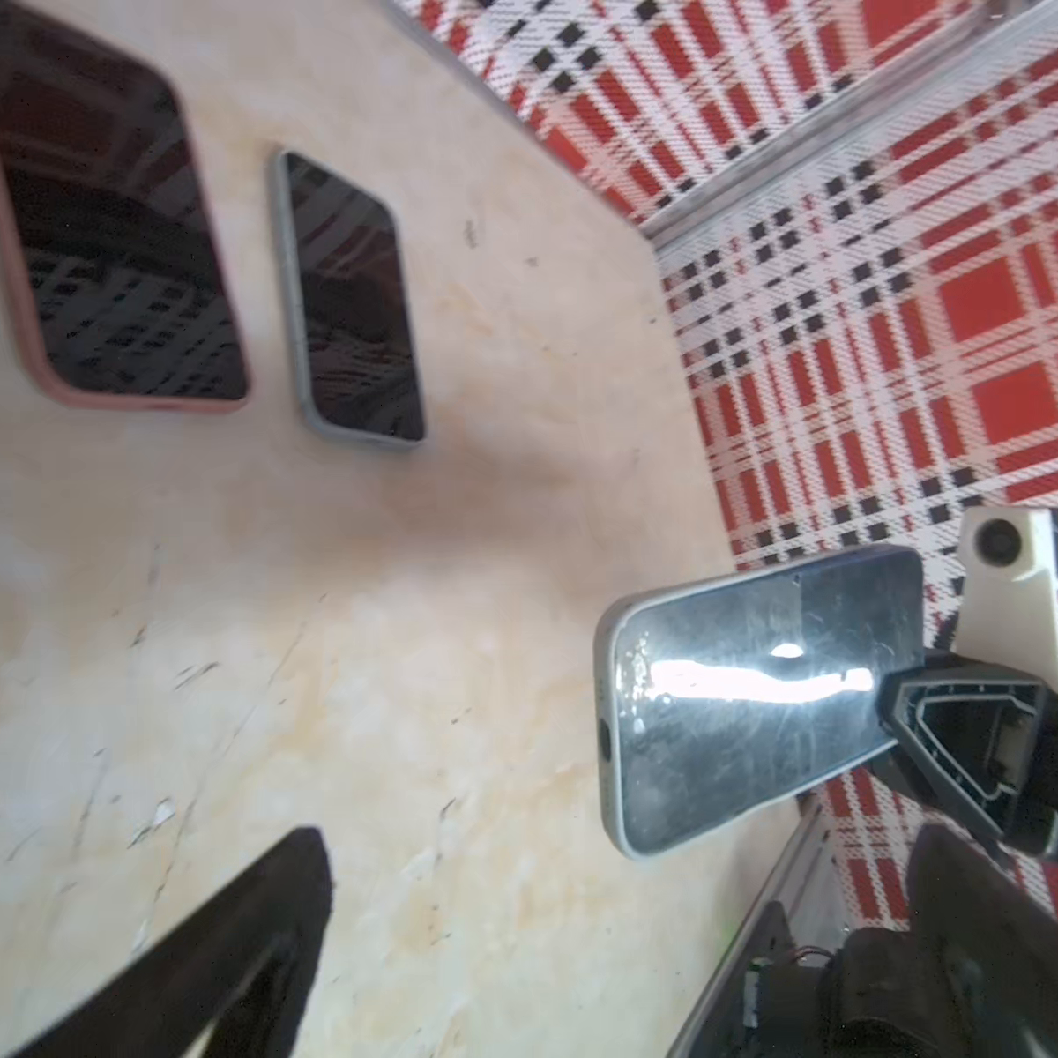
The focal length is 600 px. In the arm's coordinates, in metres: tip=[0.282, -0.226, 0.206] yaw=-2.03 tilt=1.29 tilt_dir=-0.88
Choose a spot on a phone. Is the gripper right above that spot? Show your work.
Phone: at (338, 244)
Spot straight below the gripper: (111, 923)
Gap right in the picture ~ -0.022 m, after correcting for the viewing angle (in raw pixels, the point is right of the landing spot)
Gap up in the picture ~ 0.295 m
Picture right, in the arm's axes = (cos(yaw), sin(yaw)) = (cos(-2.03), sin(-2.03)) = (-0.443, -0.896)
Picture up, in the arm's axes = (-sin(yaw), cos(yaw)) = (0.896, -0.443)
Move = gap right * picture right + gap up * picture up = -0.022 * (-0.443, -0.896) + 0.295 * (0.896, -0.443) = (0.274, -0.111) m
New position = tip + move = (0.282, -0.226) + (0.274, -0.111) = (0.556, -0.337) m
Distance to move = sqrt(0.274**2 + (-0.111)**2) = 0.296 m
Lined up (within 0.02 m)? 0.296 >= 0.02, so no
